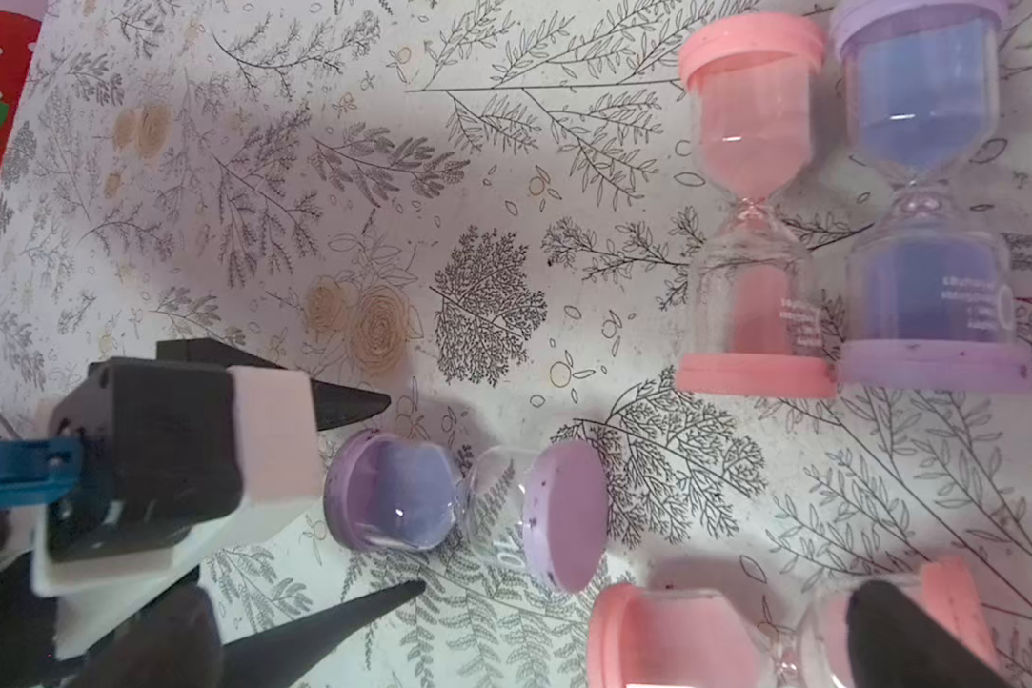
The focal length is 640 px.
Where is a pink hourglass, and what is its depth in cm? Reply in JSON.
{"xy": [752, 61], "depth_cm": 18.7}
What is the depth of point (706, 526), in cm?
21.0
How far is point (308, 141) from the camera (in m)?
0.351
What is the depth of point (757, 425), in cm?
20.6
